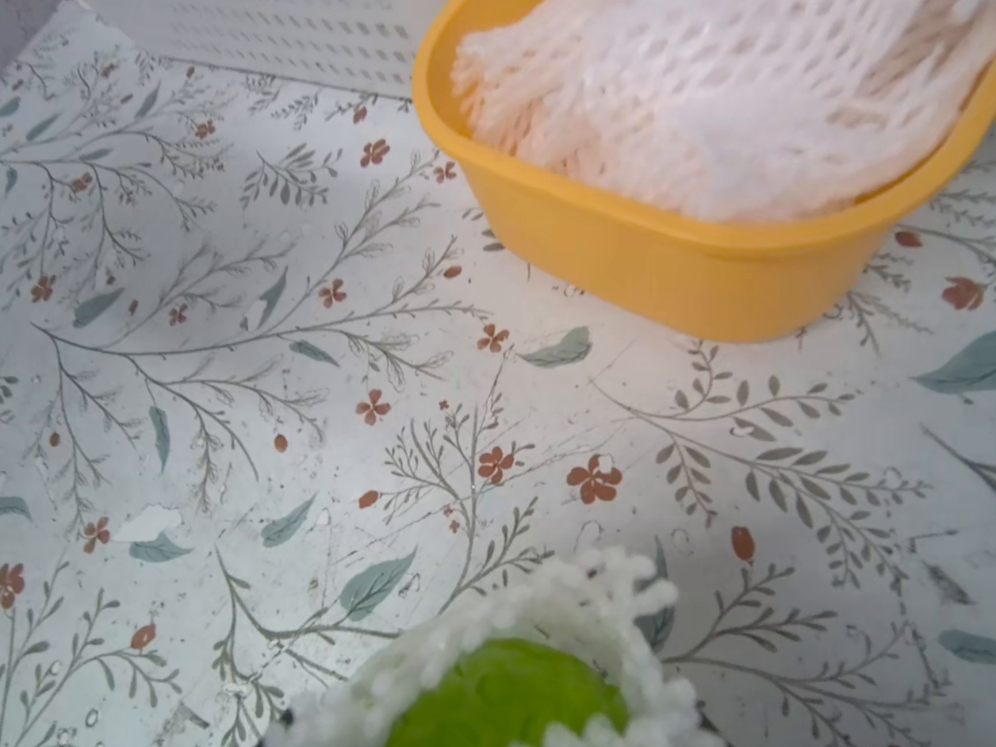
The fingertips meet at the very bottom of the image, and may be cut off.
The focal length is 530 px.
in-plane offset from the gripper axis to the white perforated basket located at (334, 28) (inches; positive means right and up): (-2.9, 5.3)
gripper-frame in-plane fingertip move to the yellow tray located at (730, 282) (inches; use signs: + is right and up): (2.5, 2.3)
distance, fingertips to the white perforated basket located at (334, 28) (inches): 10.8
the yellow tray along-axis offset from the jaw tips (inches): 3.3
